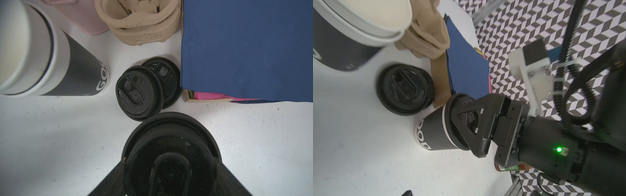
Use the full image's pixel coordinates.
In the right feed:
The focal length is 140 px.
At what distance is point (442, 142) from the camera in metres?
0.21

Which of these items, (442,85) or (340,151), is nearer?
(340,151)

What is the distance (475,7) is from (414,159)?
68.3 centimetres

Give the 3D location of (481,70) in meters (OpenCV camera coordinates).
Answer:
(0.040, -0.077, 0.464)

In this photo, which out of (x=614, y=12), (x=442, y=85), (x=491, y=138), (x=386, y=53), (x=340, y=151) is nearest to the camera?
(x=491, y=138)

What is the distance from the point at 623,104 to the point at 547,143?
0.06 m

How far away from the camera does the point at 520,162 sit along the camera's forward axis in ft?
0.52

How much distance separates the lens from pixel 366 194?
0.571 feet

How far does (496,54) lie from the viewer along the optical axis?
706mm

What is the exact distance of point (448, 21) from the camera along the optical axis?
38.0cm

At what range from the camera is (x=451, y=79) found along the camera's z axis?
314 millimetres

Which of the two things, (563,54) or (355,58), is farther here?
(355,58)

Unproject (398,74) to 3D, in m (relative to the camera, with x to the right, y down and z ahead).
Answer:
(-0.126, -0.037, 0.252)

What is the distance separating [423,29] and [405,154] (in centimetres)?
25.6

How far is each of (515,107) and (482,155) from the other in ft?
0.19

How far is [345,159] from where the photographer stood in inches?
6.76

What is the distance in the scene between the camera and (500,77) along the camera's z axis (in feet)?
2.25
